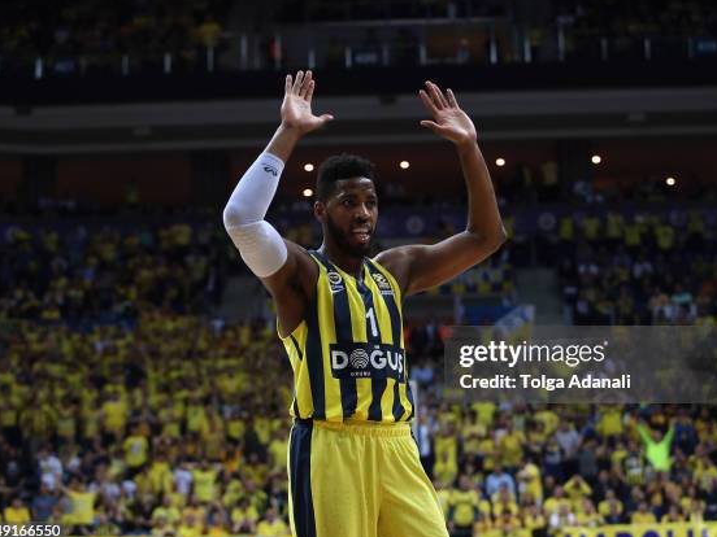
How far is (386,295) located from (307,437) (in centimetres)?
65

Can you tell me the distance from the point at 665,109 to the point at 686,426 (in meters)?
12.0

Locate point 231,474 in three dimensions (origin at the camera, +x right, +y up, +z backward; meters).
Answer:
(-1.71, -2.78, -16.03)

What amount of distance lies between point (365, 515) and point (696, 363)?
13558mm

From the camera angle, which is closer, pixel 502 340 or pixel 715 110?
pixel 502 340

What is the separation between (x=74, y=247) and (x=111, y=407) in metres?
7.82

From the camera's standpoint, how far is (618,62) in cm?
2384

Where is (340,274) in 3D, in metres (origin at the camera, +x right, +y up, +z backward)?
(-0.07, -0.02, -4.70)

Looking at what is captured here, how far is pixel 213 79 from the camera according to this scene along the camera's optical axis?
80.6 ft

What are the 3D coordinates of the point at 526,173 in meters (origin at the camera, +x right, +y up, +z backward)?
(3.83, 2.17, -26.91)

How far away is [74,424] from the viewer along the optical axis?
18.0 m

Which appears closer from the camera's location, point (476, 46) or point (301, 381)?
point (301, 381)

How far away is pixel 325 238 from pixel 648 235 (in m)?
20.1

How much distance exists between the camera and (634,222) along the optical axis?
959 inches

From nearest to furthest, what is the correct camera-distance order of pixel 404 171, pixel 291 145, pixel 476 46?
pixel 291 145, pixel 476 46, pixel 404 171

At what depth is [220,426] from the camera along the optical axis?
17.4 m

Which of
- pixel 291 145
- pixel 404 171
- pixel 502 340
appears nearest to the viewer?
pixel 291 145

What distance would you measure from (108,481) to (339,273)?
11805 millimetres

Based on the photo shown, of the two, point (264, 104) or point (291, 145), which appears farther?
point (264, 104)

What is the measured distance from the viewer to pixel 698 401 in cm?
1712

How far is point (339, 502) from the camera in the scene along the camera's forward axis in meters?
4.43

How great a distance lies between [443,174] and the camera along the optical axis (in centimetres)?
3008

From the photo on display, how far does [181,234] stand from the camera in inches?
989
